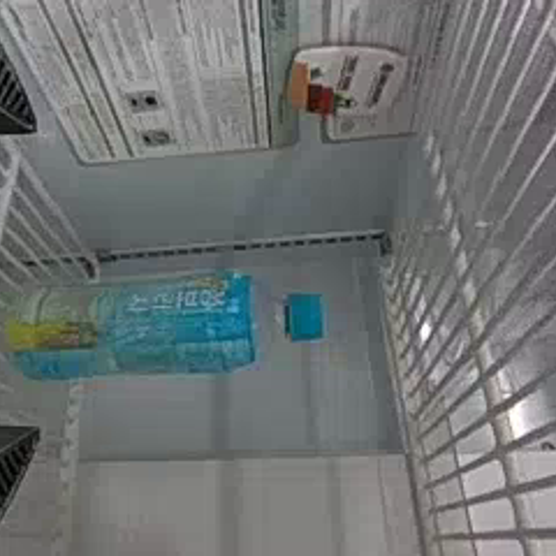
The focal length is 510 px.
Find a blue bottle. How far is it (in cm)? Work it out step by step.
Pixel: (186, 323)
Endpoints: (5, 339), (250, 319)
Apparent size = √((250 − 5)² + (339 − 319)²) = 246 px
Real size ≈ 15.8 cm
Distance from the camera = focal length × real size ÷ apparent size = 510 × 15.8 ÷ 246 = 32.8 cm
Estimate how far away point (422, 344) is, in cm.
37.7
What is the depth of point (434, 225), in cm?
31.6
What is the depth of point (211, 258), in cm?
49.1
